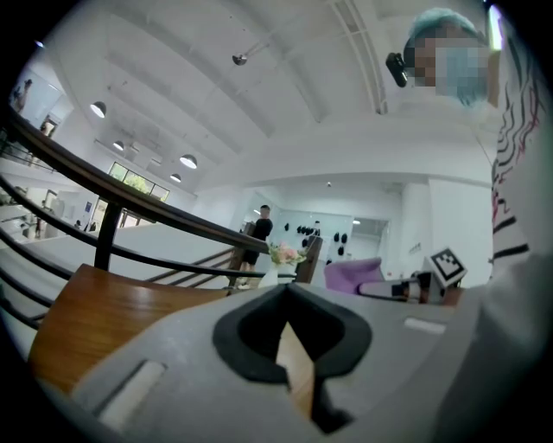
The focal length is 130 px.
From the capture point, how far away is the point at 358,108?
6.711 ft

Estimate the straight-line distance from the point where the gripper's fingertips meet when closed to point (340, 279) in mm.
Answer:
176

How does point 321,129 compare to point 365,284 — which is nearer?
point 365,284

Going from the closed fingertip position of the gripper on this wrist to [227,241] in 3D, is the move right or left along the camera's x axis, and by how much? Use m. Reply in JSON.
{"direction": "left", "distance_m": 0.336}

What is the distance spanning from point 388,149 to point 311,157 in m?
1.270

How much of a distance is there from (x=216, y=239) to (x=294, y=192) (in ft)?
15.067

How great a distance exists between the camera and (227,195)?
3841mm

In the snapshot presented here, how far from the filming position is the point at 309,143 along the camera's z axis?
2.393 metres

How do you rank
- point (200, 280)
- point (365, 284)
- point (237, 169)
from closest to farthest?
1. point (365, 284)
2. point (200, 280)
3. point (237, 169)

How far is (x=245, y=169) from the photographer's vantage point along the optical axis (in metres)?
3.375

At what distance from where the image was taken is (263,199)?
14.967 ft

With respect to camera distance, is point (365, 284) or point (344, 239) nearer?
point (365, 284)

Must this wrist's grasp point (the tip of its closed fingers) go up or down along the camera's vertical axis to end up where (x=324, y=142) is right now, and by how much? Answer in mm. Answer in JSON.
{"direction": "up", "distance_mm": 1544}

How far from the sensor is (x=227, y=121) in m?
3.130

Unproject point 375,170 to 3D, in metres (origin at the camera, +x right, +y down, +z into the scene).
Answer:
(1.248, -0.683, 1.458)

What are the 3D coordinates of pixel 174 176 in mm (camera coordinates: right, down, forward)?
(-4284, -1780, 4244)

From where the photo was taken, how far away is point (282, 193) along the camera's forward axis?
498.0 centimetres

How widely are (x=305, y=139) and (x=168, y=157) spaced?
5189mm

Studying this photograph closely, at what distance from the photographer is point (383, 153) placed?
1474 mm

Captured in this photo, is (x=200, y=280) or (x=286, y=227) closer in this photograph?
(x=200, y=280)

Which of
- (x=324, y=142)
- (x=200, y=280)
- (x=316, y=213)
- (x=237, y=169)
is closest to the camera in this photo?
(x=200, y=280)

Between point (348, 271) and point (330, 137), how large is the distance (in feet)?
8.825

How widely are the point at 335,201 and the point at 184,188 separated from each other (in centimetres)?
620.4

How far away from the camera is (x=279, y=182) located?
2.637 metres

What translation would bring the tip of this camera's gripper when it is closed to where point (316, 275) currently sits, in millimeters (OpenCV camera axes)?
(1106, 1680, 3800)

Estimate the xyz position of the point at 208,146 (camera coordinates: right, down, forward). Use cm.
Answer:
(-261.3, -267.2, 395.0)

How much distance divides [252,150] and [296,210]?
2.548 meters
